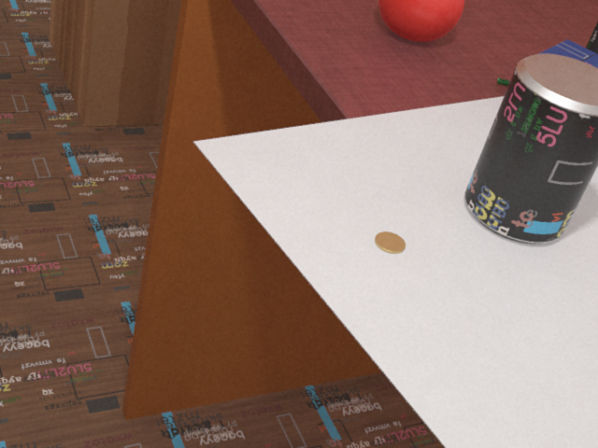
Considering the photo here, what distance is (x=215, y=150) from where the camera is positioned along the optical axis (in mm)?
606

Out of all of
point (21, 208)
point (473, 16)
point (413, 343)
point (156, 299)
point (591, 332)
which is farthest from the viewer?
point (21, 208)

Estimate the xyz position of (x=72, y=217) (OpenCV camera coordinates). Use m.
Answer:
(-0.449, -0.012, 1.738)

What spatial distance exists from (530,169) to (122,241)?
1256mm

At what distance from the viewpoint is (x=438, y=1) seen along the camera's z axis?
778 mm

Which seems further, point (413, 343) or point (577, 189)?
point (577, 189)

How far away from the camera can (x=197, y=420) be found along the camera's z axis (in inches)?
55.50

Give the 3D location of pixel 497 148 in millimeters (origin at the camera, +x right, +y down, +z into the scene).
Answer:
(130, -49, 576)

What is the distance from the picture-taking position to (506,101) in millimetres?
567

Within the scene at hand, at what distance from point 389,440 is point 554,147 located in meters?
1.00

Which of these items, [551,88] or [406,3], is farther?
[406,3]

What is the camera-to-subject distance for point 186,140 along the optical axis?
1.08m

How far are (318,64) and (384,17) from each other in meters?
0.10

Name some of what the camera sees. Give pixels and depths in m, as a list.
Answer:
- can (538, 150): 0.553 m

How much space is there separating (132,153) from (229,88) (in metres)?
0.95

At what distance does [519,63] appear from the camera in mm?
566

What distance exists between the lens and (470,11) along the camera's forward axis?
3.014ft

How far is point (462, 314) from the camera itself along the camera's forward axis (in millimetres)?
524
